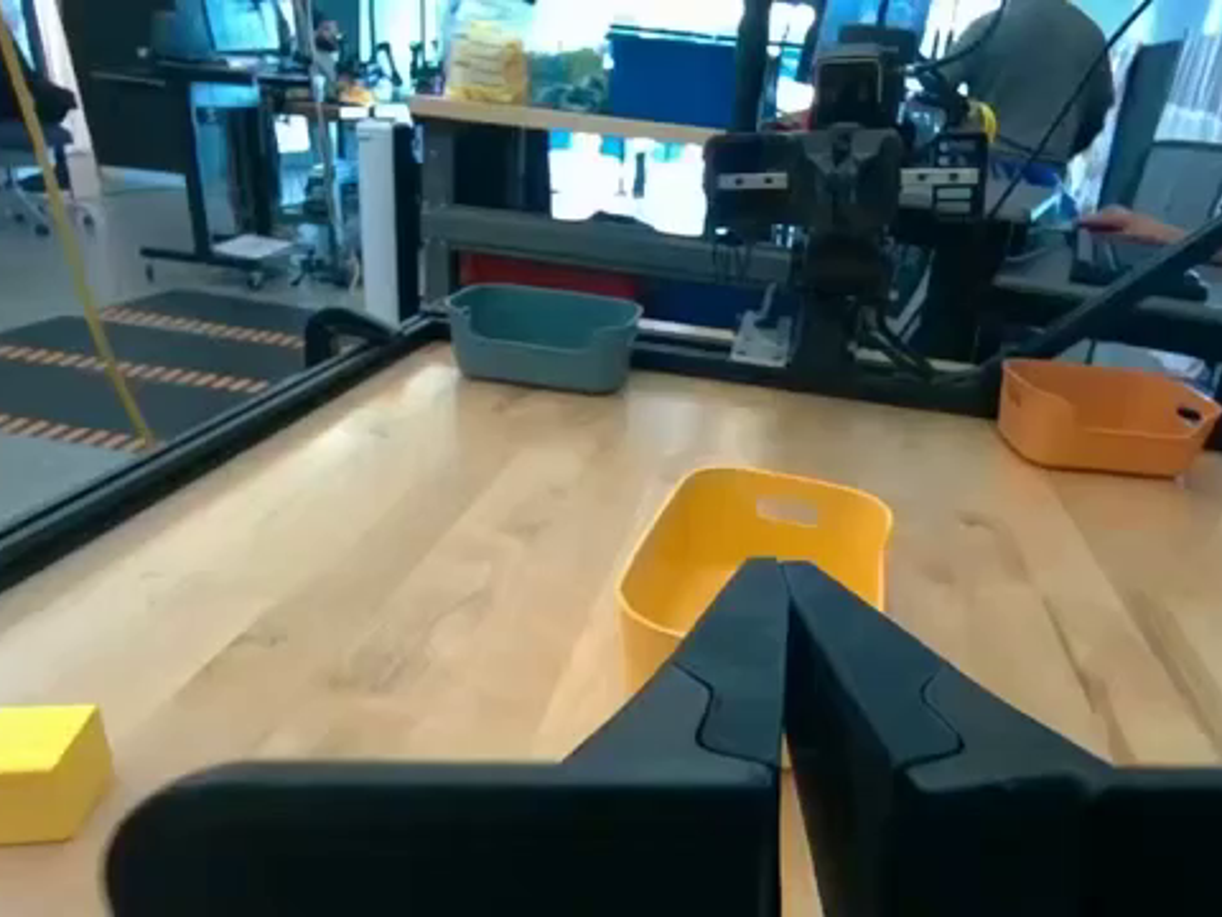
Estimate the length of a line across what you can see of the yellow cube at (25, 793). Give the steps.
Physical size ≈ 4.1 cm
Edge pixels: (20, 706), (29, 841)
Size in the image = √((29 - 20)² + (841 - 706)²) = 135 px
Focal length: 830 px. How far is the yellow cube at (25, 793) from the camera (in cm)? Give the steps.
Depth = focal length · physical size / size in the image = 830 · 4.1 / 135 = 25.2 cm
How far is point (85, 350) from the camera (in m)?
3.047
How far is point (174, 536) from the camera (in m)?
0.418
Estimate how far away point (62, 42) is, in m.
4.066
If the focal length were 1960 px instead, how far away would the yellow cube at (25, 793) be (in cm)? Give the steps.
Depth = focal length · physical size / size in the image = 1960 · 4.1 / 135 = 59.5 cm
